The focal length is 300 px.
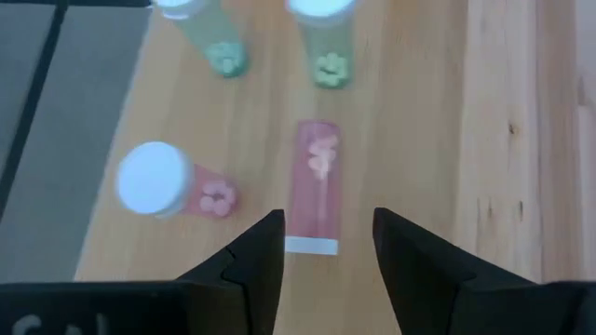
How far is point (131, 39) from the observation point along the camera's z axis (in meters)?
1.41

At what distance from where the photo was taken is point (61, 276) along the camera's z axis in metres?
1.20

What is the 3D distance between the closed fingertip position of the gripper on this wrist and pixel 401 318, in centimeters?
3.9

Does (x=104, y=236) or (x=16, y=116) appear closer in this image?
(x=104, y=236)

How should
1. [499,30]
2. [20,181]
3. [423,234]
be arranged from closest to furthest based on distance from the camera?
[423,234] < [499,30] < [20,181]

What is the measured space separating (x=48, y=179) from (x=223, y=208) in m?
1.57

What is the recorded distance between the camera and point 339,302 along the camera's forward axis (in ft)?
0.47

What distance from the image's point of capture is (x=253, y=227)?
0.09 m

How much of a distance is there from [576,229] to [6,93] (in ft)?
6.86

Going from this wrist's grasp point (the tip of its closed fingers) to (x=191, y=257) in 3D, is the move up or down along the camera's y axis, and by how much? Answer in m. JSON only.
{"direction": "down", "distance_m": 0.027}

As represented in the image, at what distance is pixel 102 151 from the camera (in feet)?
4.25

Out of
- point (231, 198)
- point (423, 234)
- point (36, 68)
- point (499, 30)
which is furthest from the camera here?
point (36, 68)

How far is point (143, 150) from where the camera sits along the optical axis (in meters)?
0.11

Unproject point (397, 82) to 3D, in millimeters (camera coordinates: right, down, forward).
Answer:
(52, -48, 163)

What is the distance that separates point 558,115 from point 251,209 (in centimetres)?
31.0

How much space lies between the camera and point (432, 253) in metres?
0.07

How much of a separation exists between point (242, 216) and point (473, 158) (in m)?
0.24

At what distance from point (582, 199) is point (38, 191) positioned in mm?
1740

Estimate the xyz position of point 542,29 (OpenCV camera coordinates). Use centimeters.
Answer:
(24.8, -14.5, 30.6)

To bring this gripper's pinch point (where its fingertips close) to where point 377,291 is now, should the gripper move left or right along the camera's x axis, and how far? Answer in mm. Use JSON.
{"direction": "right", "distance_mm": 26}

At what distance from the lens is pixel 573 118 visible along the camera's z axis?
284mm

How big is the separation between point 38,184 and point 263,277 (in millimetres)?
1685

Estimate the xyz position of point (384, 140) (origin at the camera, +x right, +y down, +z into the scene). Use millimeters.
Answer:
(43, -16, 158)

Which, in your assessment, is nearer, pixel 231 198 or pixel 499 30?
pixel 231 198

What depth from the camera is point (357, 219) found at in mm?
151

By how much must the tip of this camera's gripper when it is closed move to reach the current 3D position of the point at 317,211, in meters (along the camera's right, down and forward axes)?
(-0.002, 0.002, 0.045)
